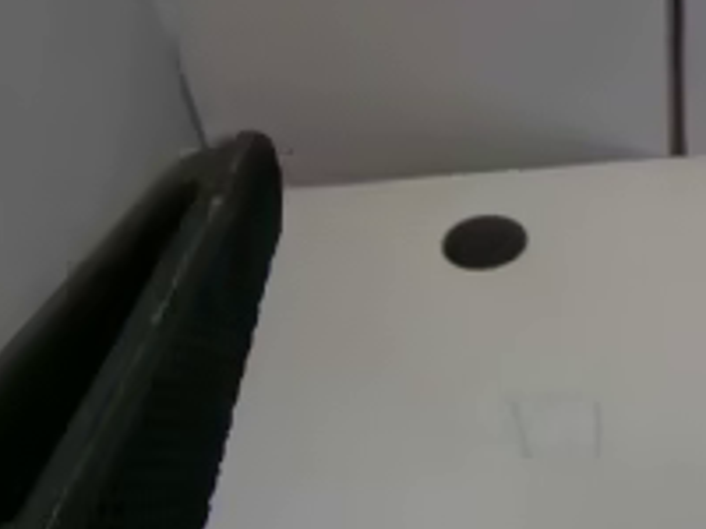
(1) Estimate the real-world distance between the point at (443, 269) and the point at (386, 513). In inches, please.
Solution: 7.8
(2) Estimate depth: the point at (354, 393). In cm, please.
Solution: 70.6
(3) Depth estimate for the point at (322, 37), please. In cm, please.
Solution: 82.4
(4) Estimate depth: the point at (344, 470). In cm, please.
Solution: 66.4
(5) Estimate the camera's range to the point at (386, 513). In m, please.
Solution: 0.633
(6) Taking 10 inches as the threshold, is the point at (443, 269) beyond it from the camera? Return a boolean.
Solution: True
